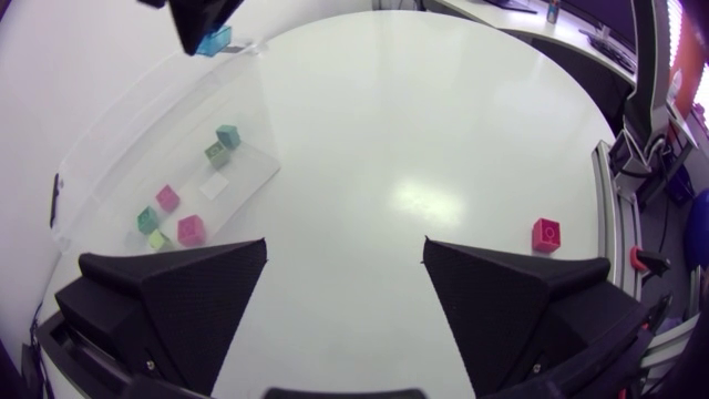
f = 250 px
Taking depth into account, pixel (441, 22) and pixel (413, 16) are 10.3 cm apart.
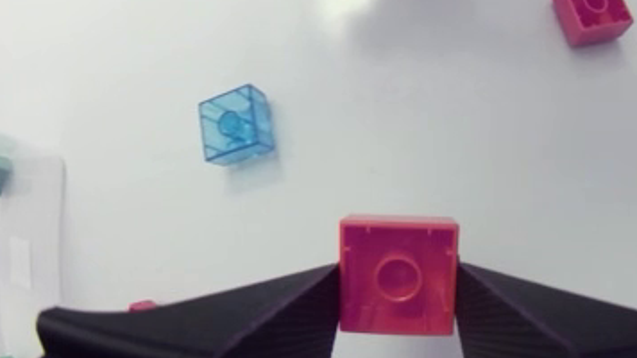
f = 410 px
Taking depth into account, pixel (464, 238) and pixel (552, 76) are 9.3 cm apart.
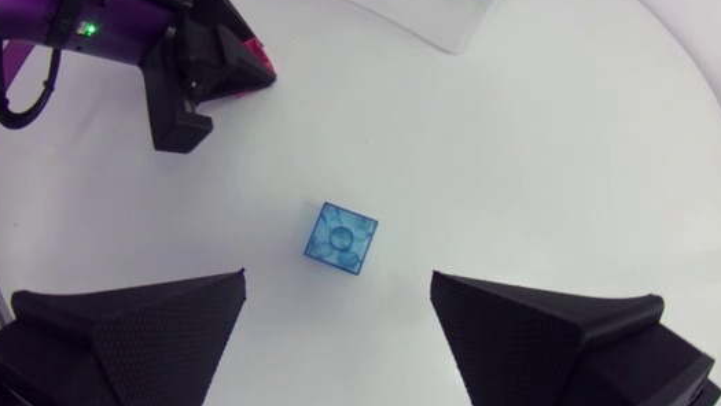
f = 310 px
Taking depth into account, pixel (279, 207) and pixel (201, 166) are 6.7 cm apart.
